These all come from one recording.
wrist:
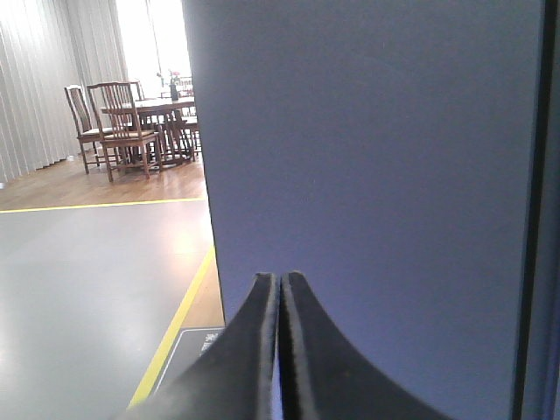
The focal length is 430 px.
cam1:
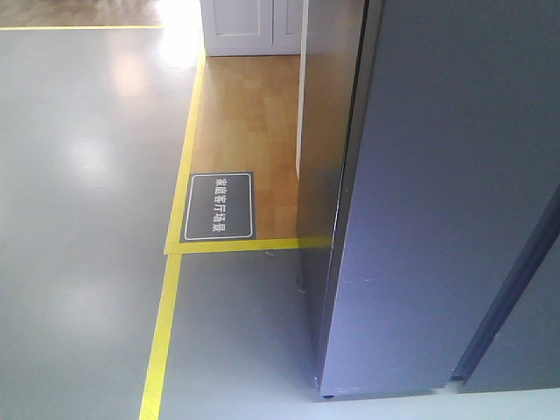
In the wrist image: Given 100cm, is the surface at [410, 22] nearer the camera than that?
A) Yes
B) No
A)
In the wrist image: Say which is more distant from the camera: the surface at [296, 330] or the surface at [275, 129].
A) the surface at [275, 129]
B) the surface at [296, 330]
A)
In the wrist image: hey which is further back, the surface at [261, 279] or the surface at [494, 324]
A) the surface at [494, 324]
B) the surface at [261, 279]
A)
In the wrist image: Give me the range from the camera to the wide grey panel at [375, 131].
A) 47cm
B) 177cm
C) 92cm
A)
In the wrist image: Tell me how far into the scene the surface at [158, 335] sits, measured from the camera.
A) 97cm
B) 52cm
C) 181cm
C)
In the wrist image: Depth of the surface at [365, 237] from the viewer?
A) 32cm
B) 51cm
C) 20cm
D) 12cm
B)
